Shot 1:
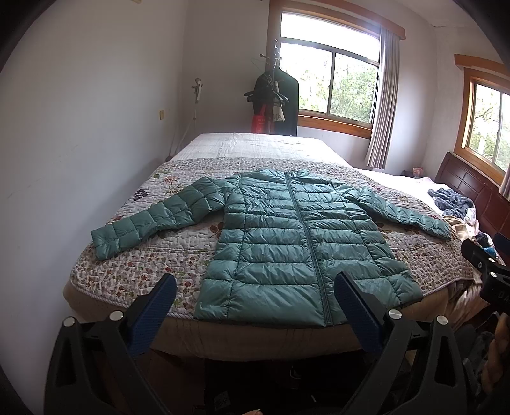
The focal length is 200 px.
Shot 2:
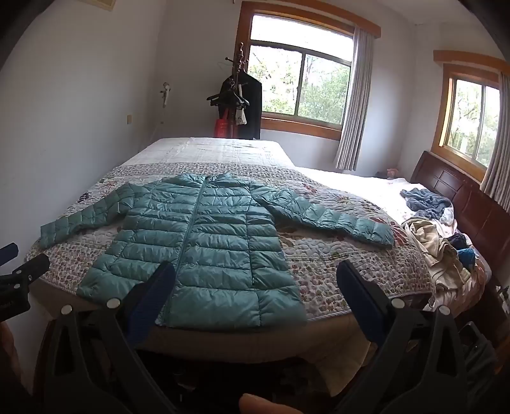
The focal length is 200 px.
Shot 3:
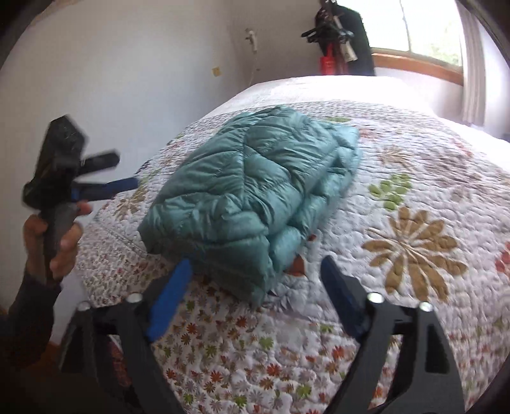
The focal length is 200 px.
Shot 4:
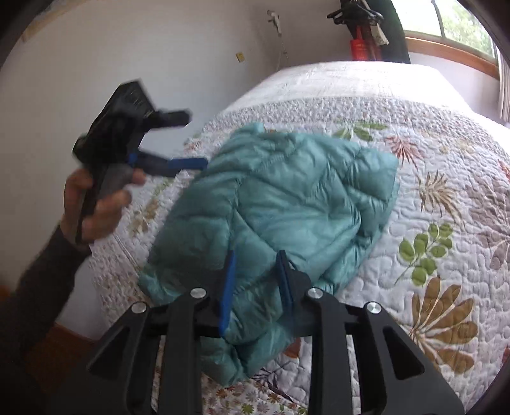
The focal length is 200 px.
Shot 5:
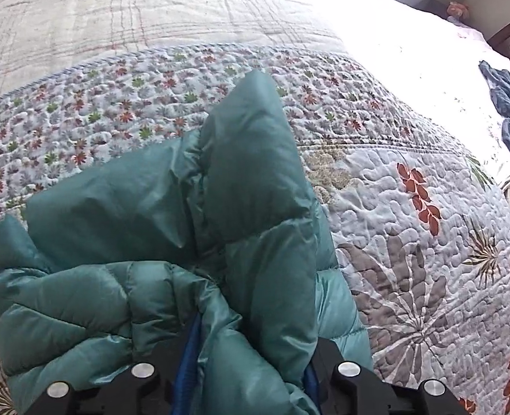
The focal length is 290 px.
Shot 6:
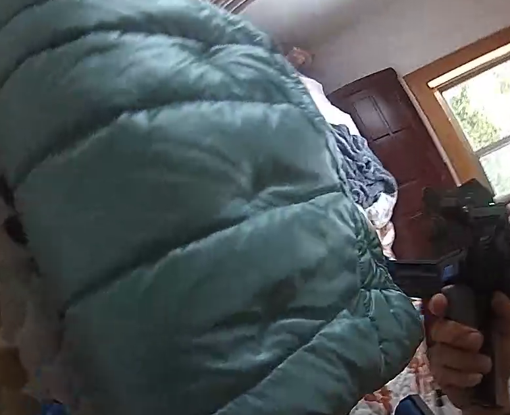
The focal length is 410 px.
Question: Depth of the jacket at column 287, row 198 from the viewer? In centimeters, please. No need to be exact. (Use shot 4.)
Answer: 17 cm

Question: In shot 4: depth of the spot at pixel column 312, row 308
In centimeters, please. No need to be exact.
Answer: 7 cm

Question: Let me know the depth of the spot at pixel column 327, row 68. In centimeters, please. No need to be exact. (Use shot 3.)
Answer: 131 cm

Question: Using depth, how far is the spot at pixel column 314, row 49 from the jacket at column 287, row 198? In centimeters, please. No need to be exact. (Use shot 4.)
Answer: 191 cm

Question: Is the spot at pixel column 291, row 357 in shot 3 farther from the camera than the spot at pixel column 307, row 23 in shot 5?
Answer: No

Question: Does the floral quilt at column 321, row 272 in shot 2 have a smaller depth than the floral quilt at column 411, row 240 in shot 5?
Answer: No

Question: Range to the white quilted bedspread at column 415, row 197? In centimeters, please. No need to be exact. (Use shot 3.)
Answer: 21 cm

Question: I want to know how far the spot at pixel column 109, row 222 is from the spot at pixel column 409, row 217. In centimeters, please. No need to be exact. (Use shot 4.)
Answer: 38 cm

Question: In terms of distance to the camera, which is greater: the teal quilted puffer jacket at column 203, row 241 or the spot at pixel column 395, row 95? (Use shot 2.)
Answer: The spot at pixel column 395, row 95

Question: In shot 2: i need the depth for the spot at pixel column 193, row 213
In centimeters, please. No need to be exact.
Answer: 55 cm

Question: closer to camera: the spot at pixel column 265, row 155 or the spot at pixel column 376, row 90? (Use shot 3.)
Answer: The spot at pixel column 265, row 155

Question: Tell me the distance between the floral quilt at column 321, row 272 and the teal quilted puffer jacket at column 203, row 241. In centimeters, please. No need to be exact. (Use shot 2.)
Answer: 28 cm

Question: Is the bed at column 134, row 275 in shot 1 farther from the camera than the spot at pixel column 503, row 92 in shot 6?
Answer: No

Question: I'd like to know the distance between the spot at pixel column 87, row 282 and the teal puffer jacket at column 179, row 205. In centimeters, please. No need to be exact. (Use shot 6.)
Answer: 4 cm

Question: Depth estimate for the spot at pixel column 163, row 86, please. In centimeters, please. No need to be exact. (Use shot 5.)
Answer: 28 cm

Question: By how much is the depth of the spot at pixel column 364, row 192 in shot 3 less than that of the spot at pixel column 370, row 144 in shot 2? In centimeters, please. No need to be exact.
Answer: 210 cm

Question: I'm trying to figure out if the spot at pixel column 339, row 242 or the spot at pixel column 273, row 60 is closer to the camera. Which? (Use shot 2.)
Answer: The spot at pixel column 339, row 242

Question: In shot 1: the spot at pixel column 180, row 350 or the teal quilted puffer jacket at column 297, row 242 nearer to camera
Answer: The spot at pixel column 180, row 350

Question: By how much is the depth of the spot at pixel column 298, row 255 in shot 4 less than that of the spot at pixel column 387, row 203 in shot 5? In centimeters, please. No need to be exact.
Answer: 16 cm

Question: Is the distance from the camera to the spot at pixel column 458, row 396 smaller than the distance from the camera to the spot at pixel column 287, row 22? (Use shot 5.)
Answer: Yes

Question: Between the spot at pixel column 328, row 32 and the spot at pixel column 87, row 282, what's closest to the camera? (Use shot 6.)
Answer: The spot at pixel column 87, row 282

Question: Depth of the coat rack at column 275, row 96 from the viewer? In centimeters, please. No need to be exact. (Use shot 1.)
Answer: 167 cm

